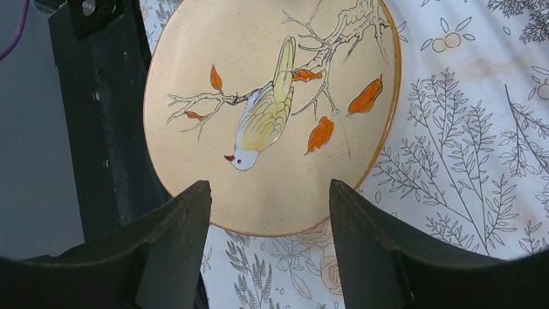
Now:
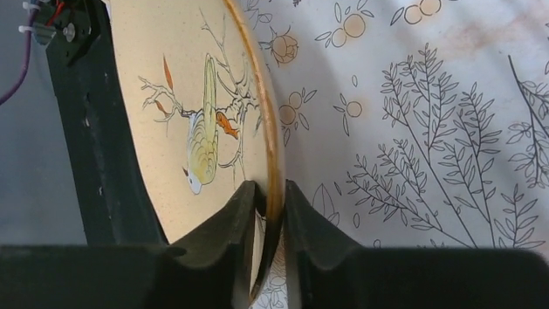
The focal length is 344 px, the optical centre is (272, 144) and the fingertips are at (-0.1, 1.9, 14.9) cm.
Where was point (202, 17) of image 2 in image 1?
[285, 16]
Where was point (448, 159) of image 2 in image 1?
[455, 153]
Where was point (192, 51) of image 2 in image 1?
[264, 44]
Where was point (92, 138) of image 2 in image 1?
[102, 111]
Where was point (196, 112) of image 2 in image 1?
[262, 87]
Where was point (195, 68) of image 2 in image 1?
[266, 54]
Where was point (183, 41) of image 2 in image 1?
[252, 41]
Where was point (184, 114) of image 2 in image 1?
[239, 100]
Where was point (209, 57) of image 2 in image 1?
[288, 38]
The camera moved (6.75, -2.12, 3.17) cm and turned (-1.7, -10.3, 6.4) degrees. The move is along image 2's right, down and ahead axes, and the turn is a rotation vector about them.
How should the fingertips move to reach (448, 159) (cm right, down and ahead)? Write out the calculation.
Same point in image 1: (455, 153)
Lens distortion: small
Without the rotation = (455, 153) rotated by (1.7, 10.3, -6.4) degrees = (543, 116)
Disparity in x = 543 - 448 = 95 px
Pixels from centre = 543 - 272 = 271 px
Depth = (focal length × move right - pixels from centre × move ahead) / disparity = (344 × 6.75 - 271 × 3.17) / 95 = (2322 - 859.07) / 95 = 1462.93 / 95 = 15.4 cm
Right of the camera = (x - centre x) × depth / focal length = (448 - 272) × 15.4 / 344 = 7.9 cm
Down from the camera = (y - centre y) × depth / focal length = (159 - 144) × 15.4 / 344 = 0.7 cm
Offset = (right, down, depth) - fingertips = (7.9, 0.7, 15.4) - (-0.1, 1.9, 14.9) = (8.0, -1.2, 0.5) cm
Would the fingertips close on that exact spot? no
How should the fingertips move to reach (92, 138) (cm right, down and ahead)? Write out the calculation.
Same point in image 1: (102, 111)
Lens distortion: small
Without the rotation = (102, 111) rotated by (1.7, 10.3, -6.4) degrees = (170, 118)
Disparity in x = 170 - 92 = 78 px
Pixels from centre = 170 - 272 = -102 px
Depth = (focal length × move right - pixels from centre × move ahead) / disparity = (344 × 6.75 - (-102) × 3.17) / 78 = (2322 - (-323.34)) / 78 = 2645.34 / 78 = 33.9 cm
Right of the camera = (x - centre x) × depth / focal length = (92 - 272) × 33.9 / 344 = -17.7 cm
Down from the camera = (y - centre y) × depth / focal length = (138 - 144) × 33.9 / 344 = -0.6 cm
Offset = (right, down, depth) - fingertips = (-17.7, -0.6, 33.9) - (-0.1, 1.9, 14.9) = (-17.6, -2.5, 19.0) cm
Would the fingertips close on that exact spot? no
